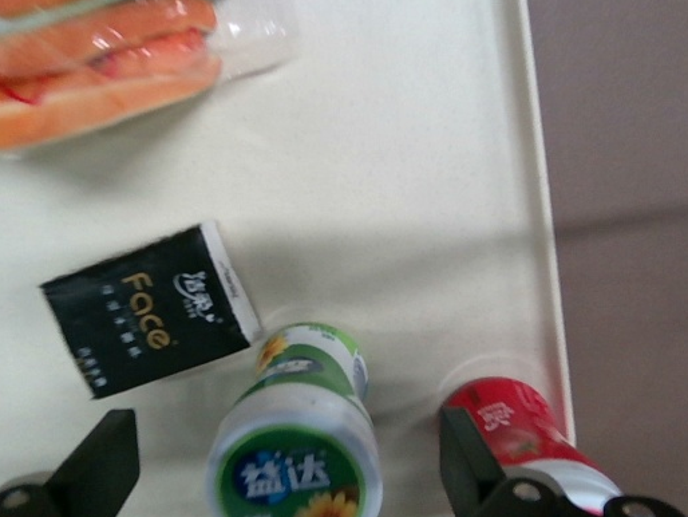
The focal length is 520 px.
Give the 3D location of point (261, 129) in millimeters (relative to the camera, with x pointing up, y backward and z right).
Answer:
(55, -216, -35)

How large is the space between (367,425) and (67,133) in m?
0.12

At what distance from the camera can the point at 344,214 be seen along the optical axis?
223mm

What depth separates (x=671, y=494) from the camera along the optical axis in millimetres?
250

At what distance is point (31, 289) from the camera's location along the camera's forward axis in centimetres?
23.2

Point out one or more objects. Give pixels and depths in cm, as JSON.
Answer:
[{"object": "green gum", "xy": [296, 442], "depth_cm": 14.9}]

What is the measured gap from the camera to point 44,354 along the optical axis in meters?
0.24

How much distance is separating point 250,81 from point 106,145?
0.07 metres

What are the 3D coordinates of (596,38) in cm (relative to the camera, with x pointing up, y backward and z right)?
(8.9, -20.8, 10.2)

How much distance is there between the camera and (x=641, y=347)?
235 millimetres

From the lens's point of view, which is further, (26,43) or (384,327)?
(384,327)

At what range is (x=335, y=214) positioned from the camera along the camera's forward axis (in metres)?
0.22

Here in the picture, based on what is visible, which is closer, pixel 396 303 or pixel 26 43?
pixel 26 43

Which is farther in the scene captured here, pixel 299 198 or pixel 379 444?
pixel 379 444

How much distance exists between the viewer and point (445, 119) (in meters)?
0.21

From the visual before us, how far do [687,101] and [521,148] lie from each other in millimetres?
70

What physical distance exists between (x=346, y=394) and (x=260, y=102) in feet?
0.41

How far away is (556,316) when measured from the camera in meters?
0.23
